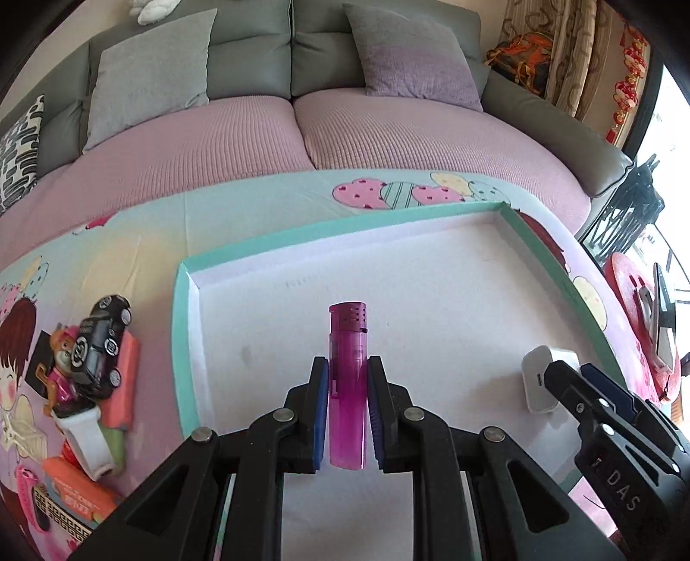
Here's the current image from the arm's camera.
Question: Compare the depth of the magenta lighter at pixel column 347, row 380 and the cartoon-print cloth at pixel column 242, row 225; which is closer to the camera?
Answer: the magenta lighter

Question: Out of the spot at pixel column 196, row 316 and the spot at pixel column 330, row 108, which one is the farther away?
Answer: the spot at pixel column 330, row 108

Question: Calculate the distance from the magenta lighter at pixel column 347, row 380 to the cartoon-print cloth at pixel column 242, row 225.
Answer: 16.9 cm

Question: depth from camera for the spot at pixel column 445, row 391
Answer: 14.4 cm

Question: Range to the spot at pixel column 335, row 426?
Answer: 10.5 cm

Question: How far from the spot at pixel column 330, row 108 is the spot at pixel column 283, row 258?
Answer: 47.9 cm

Question: Distance of the spot at pixel column 432, row 92 from camera < 30 cm? Write 1 for yes and 0 for no.
Answer: 0

Question: is the spot at pixel column 511, row 311 further away than 10 cm from cam
Write 1 for yes and 0 for no.
Answer: 1

